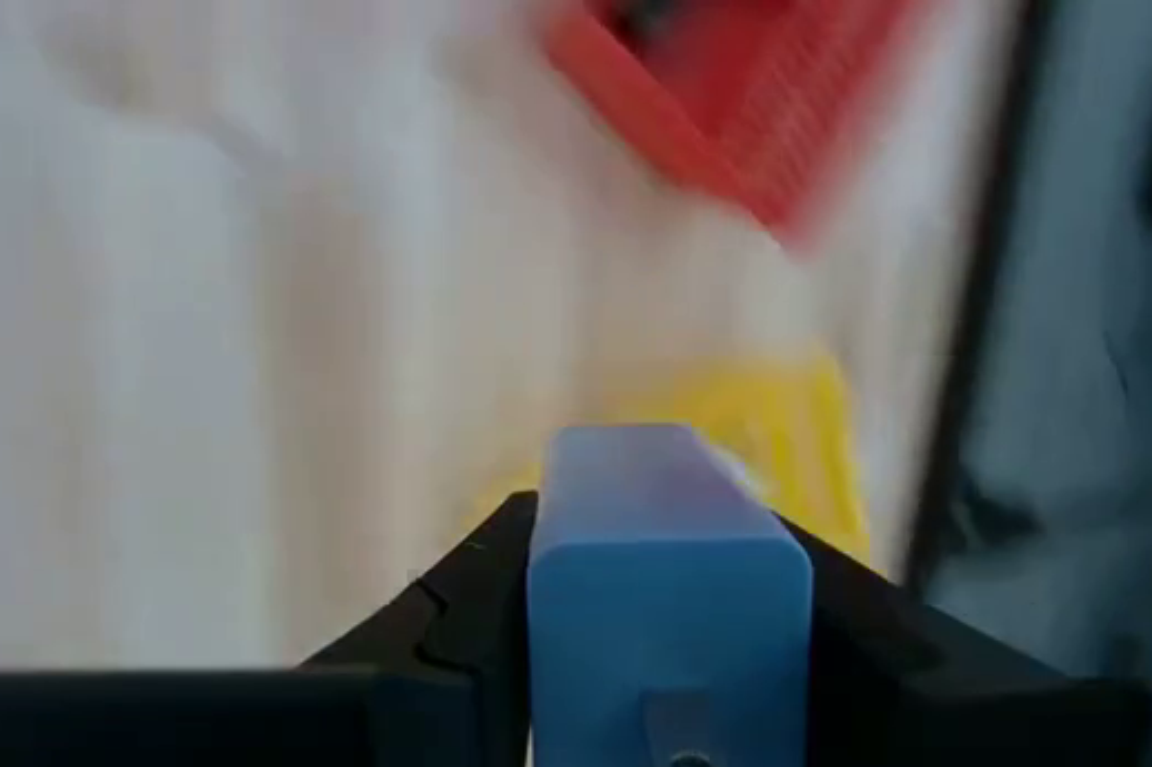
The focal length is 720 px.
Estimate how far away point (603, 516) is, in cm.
7.5
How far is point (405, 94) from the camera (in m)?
0.222
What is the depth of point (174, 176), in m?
0.195
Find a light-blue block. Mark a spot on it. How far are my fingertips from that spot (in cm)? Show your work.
Where the fingertips would meet: pixel (638, 526), depth ≈ 10.9 cm
Light-blue block: pixel (668, 583), depth ≈ 7.0 cm
Ahead = object depth − fingertip depth = 7.0 − 10.9 = -3.9 cm
Right of the fingertips ≈ -0.1 cm
Down from the fingertips ≈ -0.1 cm
Distance = √(ahead² + right² + down²) = √((-3.9)² + (-0.1)² + (-0.1)²) = 3.9 cm
